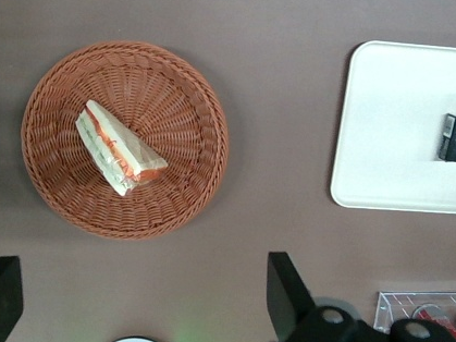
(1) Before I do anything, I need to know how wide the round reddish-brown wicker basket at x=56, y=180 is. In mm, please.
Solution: 291 millimeters
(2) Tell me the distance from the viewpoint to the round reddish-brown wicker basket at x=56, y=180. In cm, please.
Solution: 63.1 centimeters
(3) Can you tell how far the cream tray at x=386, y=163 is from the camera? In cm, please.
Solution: 67.1 centimeters
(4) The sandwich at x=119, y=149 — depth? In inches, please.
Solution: 21.8 inches
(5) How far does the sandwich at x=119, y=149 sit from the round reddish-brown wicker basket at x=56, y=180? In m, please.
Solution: 0.143 meters
